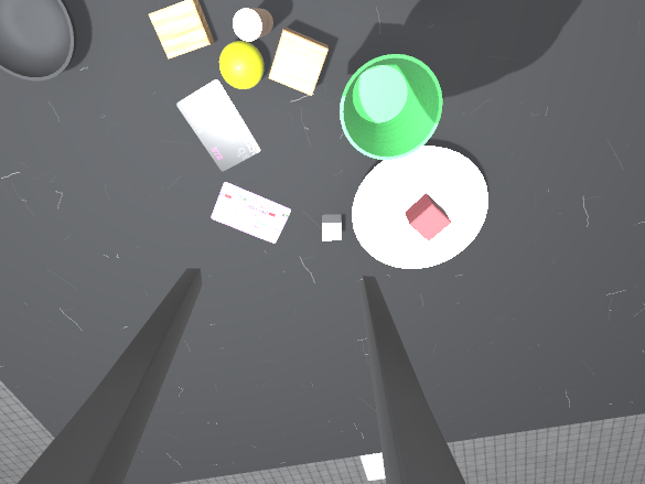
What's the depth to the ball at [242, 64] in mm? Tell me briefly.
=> Looks like 369 mm.
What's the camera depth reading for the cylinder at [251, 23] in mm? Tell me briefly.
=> Its depth is about 313 mm.
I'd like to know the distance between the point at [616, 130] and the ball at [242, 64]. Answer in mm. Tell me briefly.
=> Straight line: 406 mm.
